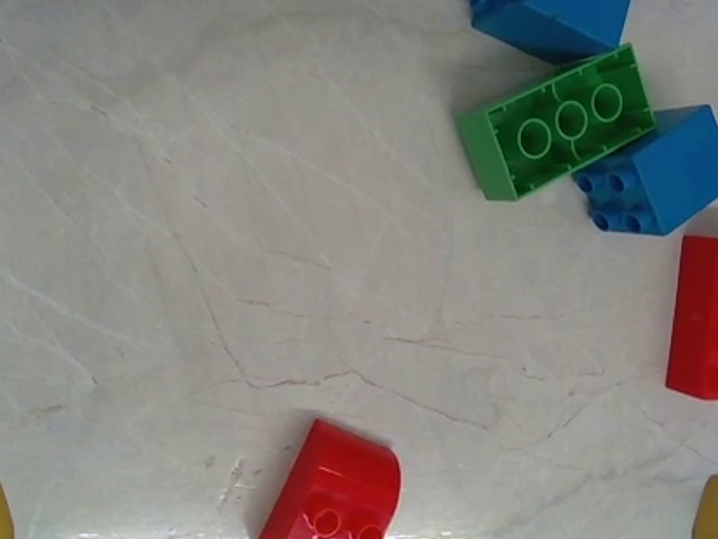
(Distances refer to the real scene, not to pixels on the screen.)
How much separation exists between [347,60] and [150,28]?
62 mm

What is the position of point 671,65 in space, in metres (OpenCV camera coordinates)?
(0.124, -0.081, 0.270)

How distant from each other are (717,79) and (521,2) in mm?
119

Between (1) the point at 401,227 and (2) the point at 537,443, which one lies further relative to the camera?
(2) the point at 537,443

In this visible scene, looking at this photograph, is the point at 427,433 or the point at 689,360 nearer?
the point at 427,433

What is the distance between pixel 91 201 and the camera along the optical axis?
198 mm

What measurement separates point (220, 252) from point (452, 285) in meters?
0.08

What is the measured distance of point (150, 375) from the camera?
0.686 ft

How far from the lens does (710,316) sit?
267 mm

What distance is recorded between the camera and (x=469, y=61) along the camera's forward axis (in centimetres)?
23.7

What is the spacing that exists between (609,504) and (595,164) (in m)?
0.14

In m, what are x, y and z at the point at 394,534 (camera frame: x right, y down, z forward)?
(0.013, 0.094, 0.246)

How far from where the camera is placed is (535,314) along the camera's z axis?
0.26 m

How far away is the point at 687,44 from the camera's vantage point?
27.1 centimetres

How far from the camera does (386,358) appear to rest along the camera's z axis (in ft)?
0.78

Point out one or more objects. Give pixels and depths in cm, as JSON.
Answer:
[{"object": "rounded red brick", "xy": [328, 508], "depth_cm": 21.0}]

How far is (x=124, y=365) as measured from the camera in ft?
0.68
